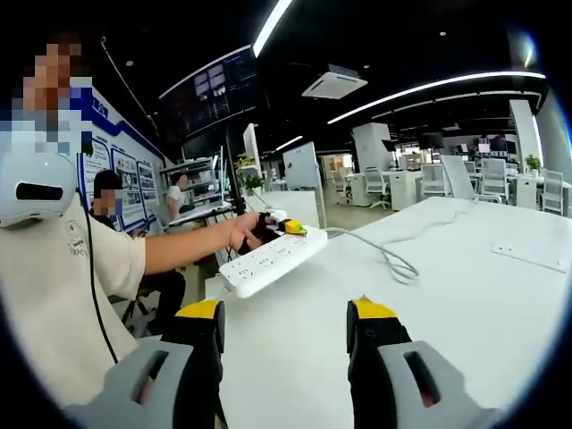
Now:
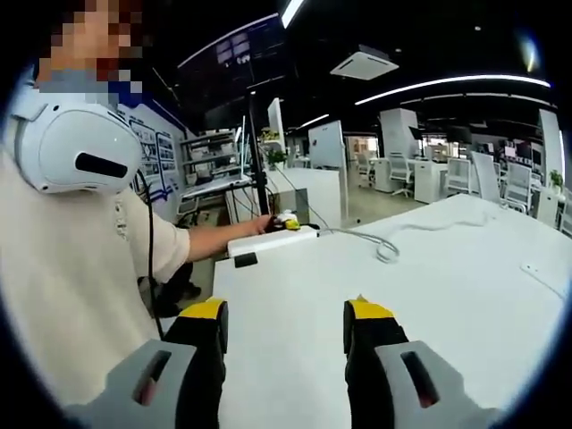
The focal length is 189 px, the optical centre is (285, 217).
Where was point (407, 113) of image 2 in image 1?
[379, 126]
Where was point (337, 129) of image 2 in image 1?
[310, 150]
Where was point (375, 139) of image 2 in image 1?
[350, 156]
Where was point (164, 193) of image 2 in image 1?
[146, 222]
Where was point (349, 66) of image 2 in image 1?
[319, 87]
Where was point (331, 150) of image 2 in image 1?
[306, 171]
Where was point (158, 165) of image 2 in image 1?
[140, 195]
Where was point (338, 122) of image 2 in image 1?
[311, 144]
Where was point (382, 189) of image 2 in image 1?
[359, 204]
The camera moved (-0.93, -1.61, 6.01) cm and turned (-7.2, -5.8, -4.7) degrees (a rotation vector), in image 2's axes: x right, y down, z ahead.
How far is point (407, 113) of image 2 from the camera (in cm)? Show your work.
Match in image 1: (379, 126)
Lens distortion: too large to triangulate
Depth ≈ 449.8 cm
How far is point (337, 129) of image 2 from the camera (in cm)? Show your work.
Match in image 1: (310, 150)
Lens distortion: too large to triangulate
Depth ≈ 211.3 cm
